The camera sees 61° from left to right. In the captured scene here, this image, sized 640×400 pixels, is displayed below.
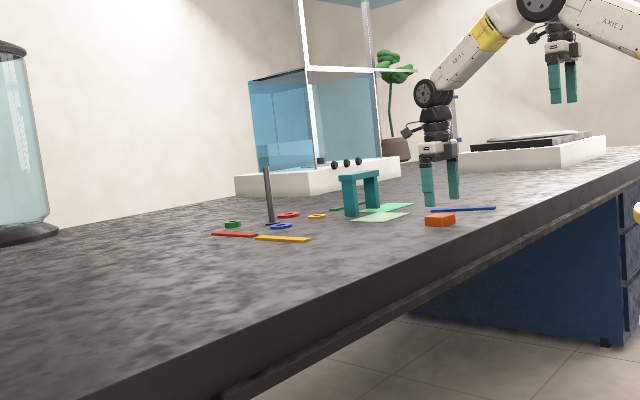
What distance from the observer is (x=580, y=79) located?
3.98m

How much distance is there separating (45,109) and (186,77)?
1.21m

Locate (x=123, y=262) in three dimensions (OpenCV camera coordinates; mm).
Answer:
(-482, 153, 1334)

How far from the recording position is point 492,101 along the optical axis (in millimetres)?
4445

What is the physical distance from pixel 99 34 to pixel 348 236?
11.338ft

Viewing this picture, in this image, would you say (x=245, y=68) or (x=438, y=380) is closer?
(x=438, y=380)

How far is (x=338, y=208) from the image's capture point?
1843mm

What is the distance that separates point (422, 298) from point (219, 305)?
400 millimetres

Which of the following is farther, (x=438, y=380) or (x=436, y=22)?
(x=436, y=22)

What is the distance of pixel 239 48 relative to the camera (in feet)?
16.48

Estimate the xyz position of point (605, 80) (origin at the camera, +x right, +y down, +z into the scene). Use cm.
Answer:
(203.0, -85.0, 386.8)

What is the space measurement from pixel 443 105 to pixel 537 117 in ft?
10.60

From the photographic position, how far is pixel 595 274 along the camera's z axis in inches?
98.12

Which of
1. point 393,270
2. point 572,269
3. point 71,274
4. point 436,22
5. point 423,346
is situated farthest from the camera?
point 436,22

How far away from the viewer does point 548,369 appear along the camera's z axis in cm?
236.2

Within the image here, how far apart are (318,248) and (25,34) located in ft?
11.04

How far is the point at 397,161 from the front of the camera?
2901 millimetres

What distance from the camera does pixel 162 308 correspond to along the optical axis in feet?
2.92

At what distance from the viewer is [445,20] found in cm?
461.0

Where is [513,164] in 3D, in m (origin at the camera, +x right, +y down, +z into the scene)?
(0.902, -0.165, 2.535)

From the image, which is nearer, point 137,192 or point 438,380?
point 438,380

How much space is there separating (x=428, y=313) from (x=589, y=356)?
91.1 cm

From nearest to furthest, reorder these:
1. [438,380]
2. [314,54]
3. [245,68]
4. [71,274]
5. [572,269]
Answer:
[71,274]
[438,380]
[572,269]
[245,68]
[314,54]
